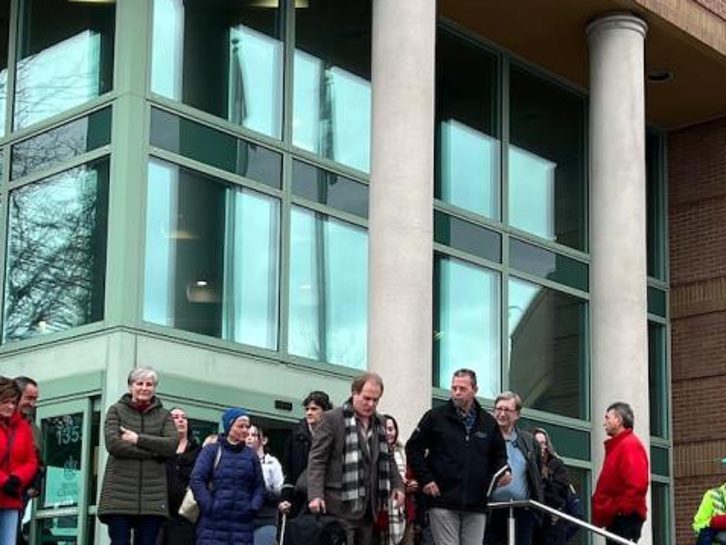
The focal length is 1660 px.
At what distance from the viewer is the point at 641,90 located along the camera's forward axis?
1768 centimetres

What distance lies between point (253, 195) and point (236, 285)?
2.97ft

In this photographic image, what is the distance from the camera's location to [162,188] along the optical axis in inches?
564

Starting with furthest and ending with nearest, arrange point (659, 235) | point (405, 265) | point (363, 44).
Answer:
point (659, 235)
point (363, 44)
point (405, 265)

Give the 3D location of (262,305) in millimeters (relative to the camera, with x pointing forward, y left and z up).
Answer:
(15011, 906, -295)

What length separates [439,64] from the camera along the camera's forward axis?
1821cm

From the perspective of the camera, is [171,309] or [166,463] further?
[171,309]

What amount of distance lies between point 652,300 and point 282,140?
22.2 feet

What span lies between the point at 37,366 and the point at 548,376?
6.48 metres

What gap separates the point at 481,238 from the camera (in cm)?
1801

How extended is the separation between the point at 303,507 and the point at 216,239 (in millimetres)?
4206

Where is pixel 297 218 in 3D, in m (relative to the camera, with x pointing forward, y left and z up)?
(15.58, 0.61, 0.51)

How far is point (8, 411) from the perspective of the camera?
10.3 metres

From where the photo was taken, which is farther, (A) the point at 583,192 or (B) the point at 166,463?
(A) the point at 583,192

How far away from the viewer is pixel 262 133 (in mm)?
15376

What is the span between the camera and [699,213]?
67.3ft

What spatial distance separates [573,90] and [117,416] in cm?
1061

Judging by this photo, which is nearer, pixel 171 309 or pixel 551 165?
pixel 171 309

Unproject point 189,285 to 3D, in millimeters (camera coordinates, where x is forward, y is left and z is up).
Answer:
(14391, 1500, -111)

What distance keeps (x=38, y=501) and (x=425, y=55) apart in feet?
16.7

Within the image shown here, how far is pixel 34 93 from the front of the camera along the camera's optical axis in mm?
15467

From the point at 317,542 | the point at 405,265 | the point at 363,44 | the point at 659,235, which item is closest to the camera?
the point at 317,542

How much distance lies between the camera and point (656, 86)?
19.5 meters
